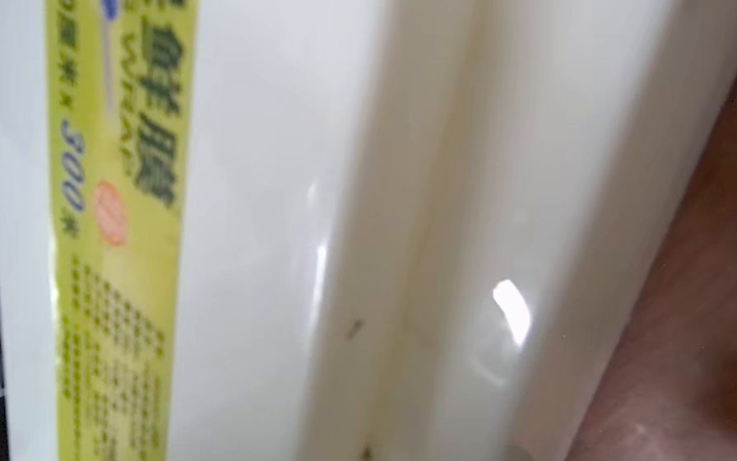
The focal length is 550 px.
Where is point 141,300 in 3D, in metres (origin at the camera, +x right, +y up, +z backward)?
(-0.029, -0.009, -0.071)

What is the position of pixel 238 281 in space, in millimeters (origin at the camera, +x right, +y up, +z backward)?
(-14, -5, -61)

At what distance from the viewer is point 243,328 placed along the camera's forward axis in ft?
0.204

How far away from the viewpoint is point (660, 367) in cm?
10.8

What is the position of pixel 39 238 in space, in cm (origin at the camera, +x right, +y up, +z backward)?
(-5.1, -0.1, -8.6)

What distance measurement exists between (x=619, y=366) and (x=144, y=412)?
0.091m

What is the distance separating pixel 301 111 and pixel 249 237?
0.014m

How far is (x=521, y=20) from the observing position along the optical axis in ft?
0.174

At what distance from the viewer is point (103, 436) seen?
86mm

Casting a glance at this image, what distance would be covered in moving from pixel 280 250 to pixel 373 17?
0.075 ft

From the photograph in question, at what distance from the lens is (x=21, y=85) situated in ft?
0.263

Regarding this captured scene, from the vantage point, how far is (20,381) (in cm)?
10.0

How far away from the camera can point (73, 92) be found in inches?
2.79

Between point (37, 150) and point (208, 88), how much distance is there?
4.0 cm

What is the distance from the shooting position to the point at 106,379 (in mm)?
82

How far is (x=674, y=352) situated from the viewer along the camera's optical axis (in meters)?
0.106
